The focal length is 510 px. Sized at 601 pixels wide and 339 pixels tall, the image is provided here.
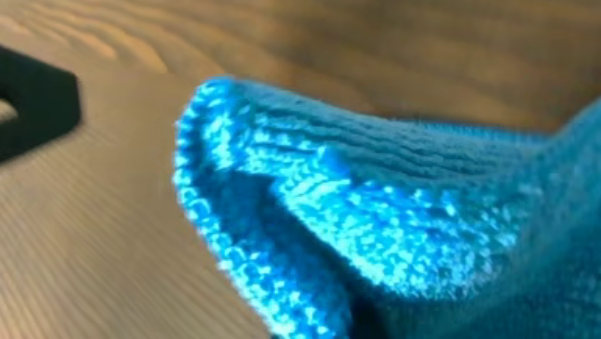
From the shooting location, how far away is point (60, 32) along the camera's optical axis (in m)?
0.38

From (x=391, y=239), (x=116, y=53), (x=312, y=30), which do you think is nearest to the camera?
(x=391, y=239)

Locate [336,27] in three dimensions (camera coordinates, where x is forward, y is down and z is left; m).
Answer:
(0.205, -0.058, -0.015)

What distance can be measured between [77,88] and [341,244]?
79 mm

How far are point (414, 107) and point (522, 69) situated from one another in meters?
0.04

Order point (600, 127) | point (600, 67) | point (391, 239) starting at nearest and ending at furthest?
point (391, 239), point (600, 127), point (600, 67)

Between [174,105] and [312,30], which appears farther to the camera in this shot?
[174,105]

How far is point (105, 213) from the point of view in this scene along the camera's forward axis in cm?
27.5

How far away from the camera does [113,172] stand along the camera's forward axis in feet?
0.92

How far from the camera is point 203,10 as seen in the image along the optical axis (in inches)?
10.57

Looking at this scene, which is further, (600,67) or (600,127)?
(600,67)

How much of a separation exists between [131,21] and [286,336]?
0.28 m

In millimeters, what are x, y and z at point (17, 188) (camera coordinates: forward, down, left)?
(352, 13, 192)

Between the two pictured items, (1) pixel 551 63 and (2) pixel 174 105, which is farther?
(2) pixel 174 105

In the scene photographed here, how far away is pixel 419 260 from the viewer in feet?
0.30

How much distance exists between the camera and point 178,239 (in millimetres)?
232

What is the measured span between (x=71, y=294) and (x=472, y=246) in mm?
245

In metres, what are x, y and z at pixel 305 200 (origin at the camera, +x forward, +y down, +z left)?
(0.090, 0.005, -0.001)

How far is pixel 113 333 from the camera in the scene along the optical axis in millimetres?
244

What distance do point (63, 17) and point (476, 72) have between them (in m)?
0.33

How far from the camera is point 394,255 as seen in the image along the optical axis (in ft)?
0.30

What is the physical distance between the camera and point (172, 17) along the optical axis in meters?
0.29

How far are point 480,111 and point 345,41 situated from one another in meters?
0.07
